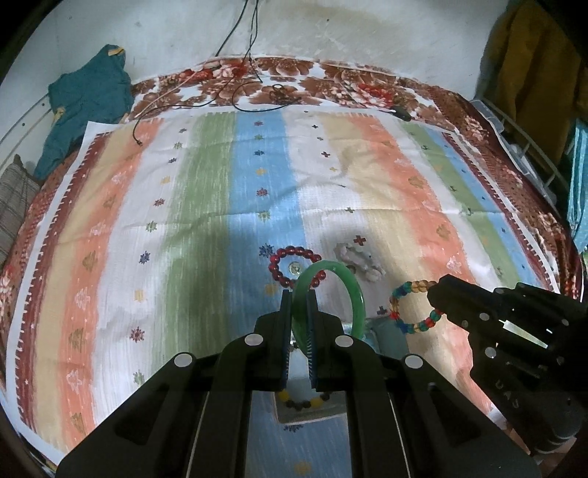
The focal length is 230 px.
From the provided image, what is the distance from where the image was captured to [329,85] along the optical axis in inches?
26.34

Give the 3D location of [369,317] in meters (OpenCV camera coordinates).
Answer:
(0.096, 0.101, 0.282)

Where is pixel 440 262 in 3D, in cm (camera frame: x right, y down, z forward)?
(25.3, 3.5, 34.5)

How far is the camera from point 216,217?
34.3cm

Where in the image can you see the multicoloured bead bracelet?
(404, 313)

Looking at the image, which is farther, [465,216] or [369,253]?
[465,216]

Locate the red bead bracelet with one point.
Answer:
(279, 266)

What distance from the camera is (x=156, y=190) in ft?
1.18

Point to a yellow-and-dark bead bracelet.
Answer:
(301,398)

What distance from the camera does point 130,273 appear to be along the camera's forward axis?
10.51 inches

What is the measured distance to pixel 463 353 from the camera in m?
0.25

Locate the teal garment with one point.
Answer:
(85, 107)

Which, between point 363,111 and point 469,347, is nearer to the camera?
point 469,347

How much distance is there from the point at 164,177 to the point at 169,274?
21.8cm

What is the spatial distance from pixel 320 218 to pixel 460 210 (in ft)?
1.17

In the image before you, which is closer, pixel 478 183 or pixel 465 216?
pixel 465 216

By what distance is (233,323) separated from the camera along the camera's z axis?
25.8cm

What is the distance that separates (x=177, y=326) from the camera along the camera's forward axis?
24.0 centimetres

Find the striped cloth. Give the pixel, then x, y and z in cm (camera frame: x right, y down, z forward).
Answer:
(205, 228), at (-14.2, -2.2, 32.7)

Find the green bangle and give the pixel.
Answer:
(354, 298)

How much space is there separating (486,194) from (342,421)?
0.69m

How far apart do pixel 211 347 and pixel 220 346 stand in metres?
0.01

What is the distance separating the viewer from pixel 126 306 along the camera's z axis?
0.24 meters
